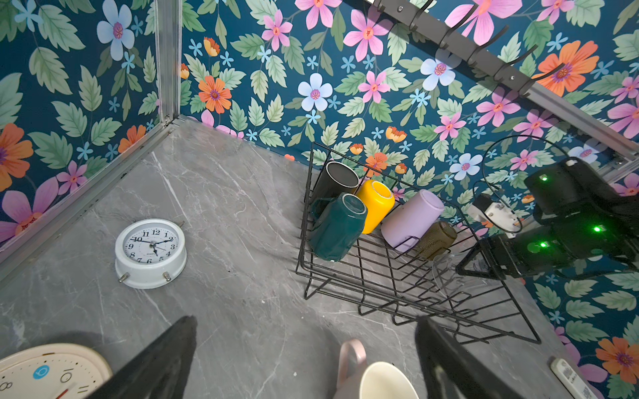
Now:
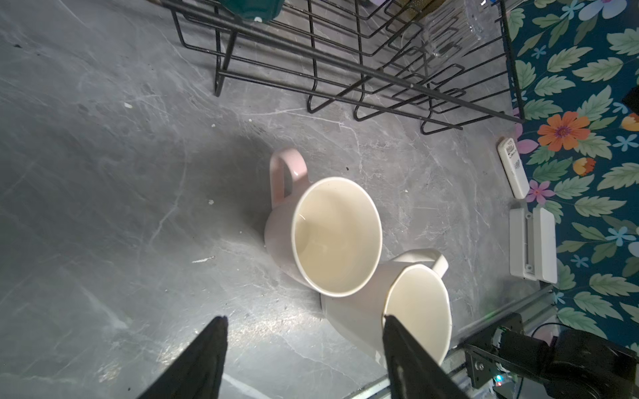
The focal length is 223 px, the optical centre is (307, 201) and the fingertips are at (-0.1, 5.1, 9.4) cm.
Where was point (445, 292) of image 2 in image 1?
out of view
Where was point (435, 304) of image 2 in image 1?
out of view
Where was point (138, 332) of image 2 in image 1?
out of view
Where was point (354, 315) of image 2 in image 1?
out of view
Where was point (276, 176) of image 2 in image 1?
[343, 358]
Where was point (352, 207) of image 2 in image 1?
[398, 392]
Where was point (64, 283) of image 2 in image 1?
out of view
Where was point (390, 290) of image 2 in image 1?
out of view
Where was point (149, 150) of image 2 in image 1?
[267, 329]
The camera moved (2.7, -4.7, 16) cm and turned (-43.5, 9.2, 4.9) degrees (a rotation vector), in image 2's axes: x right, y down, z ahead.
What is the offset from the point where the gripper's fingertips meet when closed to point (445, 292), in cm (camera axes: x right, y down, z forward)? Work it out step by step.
Match in image 1: out of view, so can't triangulate
Depth by eye ≈ 19.6 cm
Right of the camera ≈ 12.2 cm
Down from the camera ≈ 7.4 cm
Offset = (right, down, depth) − fingertips = (12.2, 7.4, 19.6) − (-0.1, 5.1, 9.4) = (12.3, 2.3, 10.2) cm
Between the fingers? no
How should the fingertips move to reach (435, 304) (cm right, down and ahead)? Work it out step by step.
Match in image 1: out of view, so can't triangulate
Depth by eye ≈ 20.2 cm
Right of the camera ≈ 11.7 cm
Down from the camera ≈ 8.7 cm
Offset = (right, down, depth) − fingertips = (11.7, 8.7, 20.2) − (-0.1, 5.1, 9.4) = (11.8, 3.6, 10.8) cm
Between the fingers? no
